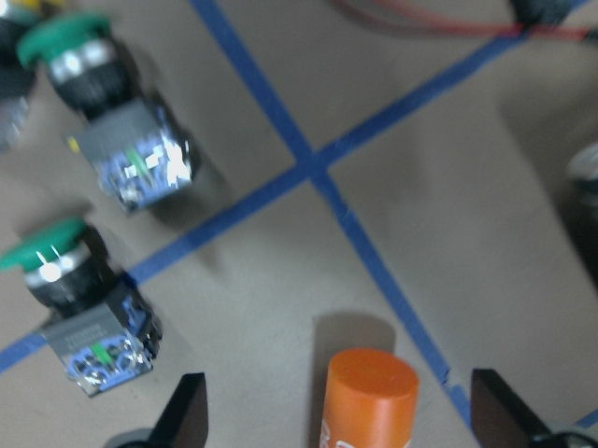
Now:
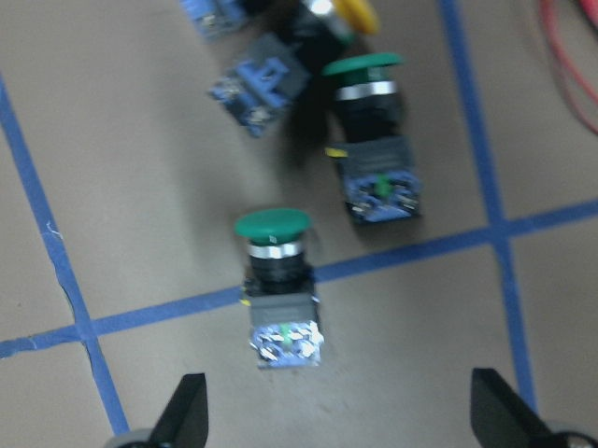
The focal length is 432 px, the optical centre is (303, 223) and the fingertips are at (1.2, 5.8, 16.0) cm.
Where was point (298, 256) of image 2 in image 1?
[82, 266]
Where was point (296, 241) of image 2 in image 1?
[72, 251]
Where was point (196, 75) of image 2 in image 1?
out of view
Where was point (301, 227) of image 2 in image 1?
[68, 234]
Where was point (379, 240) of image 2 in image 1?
[186, 216]
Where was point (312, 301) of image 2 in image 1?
[119, 309]
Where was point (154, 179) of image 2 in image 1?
out of view
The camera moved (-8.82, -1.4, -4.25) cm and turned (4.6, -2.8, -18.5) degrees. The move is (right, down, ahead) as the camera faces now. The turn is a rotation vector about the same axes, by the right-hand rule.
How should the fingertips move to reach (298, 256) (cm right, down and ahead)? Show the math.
Match in image 1: (82, 266)
Lens distortion: small
Corrected for the turn = (82, 266) rotated by (-4.6, 2.8, 18.5) degrees = (99, 231)
Parallax in x = 99 - 298 = -199 px
Pixels from centre = 99 - 303 = -204 px
Depth = (focal length * move right - pixels from centre * move ahead) / parallax = (432 * (-8.82) - (-204) * (-4.25)) / (-199) = (-3810.24 - 867) / (-199) = -4677.24 / (-199) = 23.5 cm
Right of the camera = (x - centre x) * depth / focal length = (298 - 303) * 23.5 / 432 = -0.3 cm
Down from the camera = (y - centre y) * depth / focal length = (256 - 223) * 23.5 / 432 = 1.8 cm
Offset = (right, down, depth) - fingertips = (-0.3, 1.8, 23.5) - (1.2, 5.8, 16.0) = (-1.5, -4.0, 7.5) cm
Would the fingertips close on that exact spot? no
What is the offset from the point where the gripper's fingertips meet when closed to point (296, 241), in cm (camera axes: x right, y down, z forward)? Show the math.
Match in image 1: (72, 251)
Lens distortion: small
Corrected for the turn = (72, 251) rotated by (-4.6, 2.8, 18.5) degrees = (95, 214)
Parallax in x = 95 - 296 = -201 px
Pixels from centre = 95 - 303 = -208 px
Depth = (focal length * move right - pixels from centre * move ahead) / parallax = (432 * (-8.82) - (-208) * (-4.25)) / (-201) = (-3810.24 - 884) / (-201) = -4694.24 / (-201) = 23.4 cm
Right of the camera = (x - centre x) * depth / focal length = (296 - 303) * 23.4 / 432 = -0.4 cm
Down from the camera = (y - centre y) * depth / focal length = (241 - 223) * 23.4 / 432 = 1.0 cm
Offset = (right, down, depth) - fingertips = (-0.4, 1.0, 23.4) - (1.2, 5.8, 16.0) = (-1.6, -4.8, 7.4) cm
Would the fingertips close on that exact spot? no
